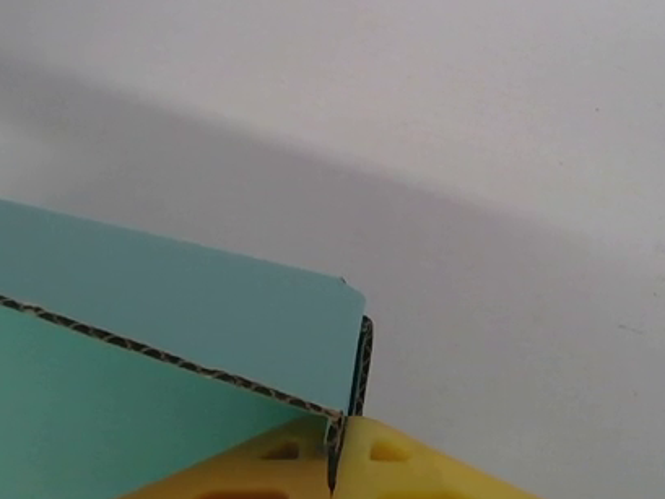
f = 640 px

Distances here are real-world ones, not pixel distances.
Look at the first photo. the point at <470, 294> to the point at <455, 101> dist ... 0.077 meters.
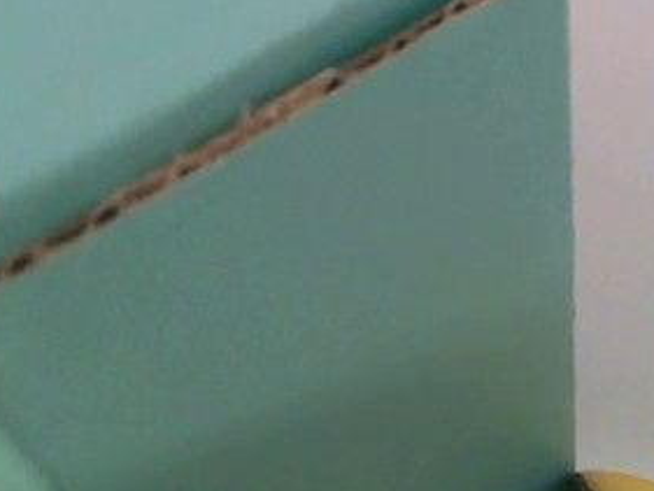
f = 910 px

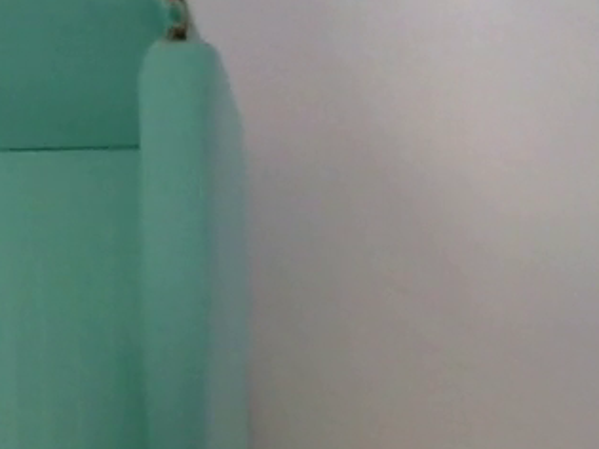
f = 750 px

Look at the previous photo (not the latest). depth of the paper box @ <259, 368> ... 0.060 meters.
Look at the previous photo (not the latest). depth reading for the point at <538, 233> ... 0.073 meters.
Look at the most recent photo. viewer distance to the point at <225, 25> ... 0.103 meters.
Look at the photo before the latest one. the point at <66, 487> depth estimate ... 0.055 meters.
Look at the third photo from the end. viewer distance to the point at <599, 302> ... 0.218 meters.
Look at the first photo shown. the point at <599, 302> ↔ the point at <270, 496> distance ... 0.175 meters.
